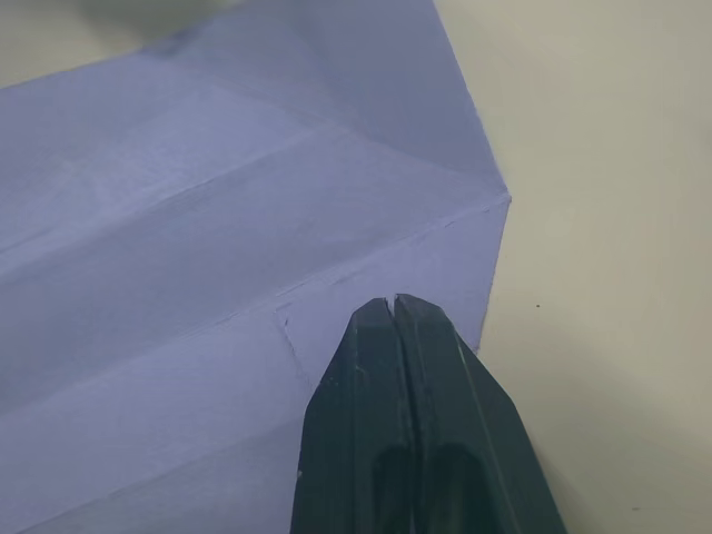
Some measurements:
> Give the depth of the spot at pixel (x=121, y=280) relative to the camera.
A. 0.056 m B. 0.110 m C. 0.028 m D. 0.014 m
B
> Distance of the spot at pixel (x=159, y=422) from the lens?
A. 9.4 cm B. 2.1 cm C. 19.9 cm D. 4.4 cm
A
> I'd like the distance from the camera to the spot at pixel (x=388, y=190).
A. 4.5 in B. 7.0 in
A
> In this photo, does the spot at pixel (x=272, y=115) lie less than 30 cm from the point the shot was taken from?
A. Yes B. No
A
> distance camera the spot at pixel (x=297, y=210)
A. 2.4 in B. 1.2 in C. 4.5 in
C
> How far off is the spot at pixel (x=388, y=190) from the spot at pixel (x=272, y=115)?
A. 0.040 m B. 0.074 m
A
